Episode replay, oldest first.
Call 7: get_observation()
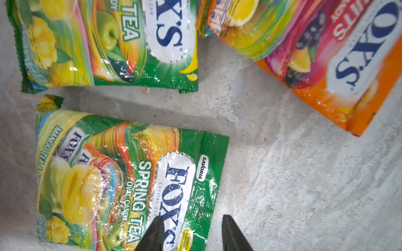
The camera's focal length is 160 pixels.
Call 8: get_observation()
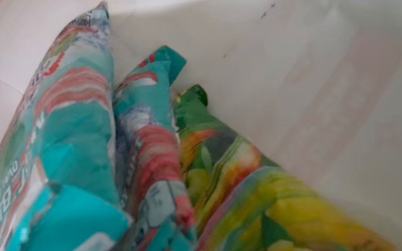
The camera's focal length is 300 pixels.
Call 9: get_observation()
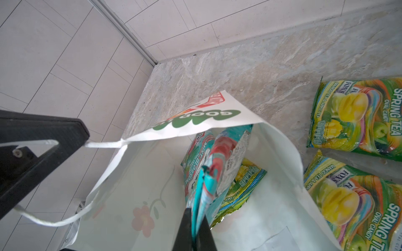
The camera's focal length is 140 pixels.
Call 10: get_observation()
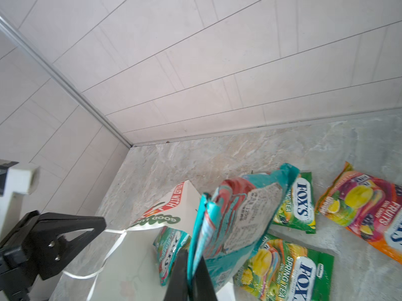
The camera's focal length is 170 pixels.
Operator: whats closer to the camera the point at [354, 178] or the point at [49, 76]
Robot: The point at [354, 178].
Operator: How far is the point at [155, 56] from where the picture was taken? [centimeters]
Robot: About 53.6 cm.
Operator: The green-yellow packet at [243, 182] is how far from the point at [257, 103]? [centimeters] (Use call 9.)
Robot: Around 21.0 cm.
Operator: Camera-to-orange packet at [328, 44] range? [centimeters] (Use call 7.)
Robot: It's about 12.2 cm away.
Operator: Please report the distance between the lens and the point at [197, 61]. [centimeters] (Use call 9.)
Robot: Looks like 55.7 cm.
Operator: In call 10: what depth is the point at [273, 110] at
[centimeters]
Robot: About 58.5 cm.
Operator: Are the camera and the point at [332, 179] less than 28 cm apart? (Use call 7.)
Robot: Yes
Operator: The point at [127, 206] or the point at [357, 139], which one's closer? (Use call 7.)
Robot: The point at [127, 206] is closer.
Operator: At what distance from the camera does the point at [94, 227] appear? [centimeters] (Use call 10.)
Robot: Maybe 22.3 cm.
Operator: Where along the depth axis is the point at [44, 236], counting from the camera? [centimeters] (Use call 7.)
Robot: Maybe 12.6 cm.
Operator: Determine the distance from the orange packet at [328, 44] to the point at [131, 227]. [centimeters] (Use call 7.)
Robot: Somewhere around 20.6 cm.
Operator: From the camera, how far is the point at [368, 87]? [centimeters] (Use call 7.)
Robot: That's 13.1 cm.
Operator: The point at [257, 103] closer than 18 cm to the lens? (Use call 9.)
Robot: No
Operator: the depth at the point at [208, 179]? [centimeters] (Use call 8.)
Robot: Roughly 14.9 cm from the viewpoint.
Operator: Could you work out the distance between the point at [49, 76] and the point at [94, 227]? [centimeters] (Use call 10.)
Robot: Approximately 76.3 cm.
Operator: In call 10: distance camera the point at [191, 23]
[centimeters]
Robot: 44.8 cm or so.
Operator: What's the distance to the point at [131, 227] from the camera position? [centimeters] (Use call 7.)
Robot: Looks like 13.2 cm.
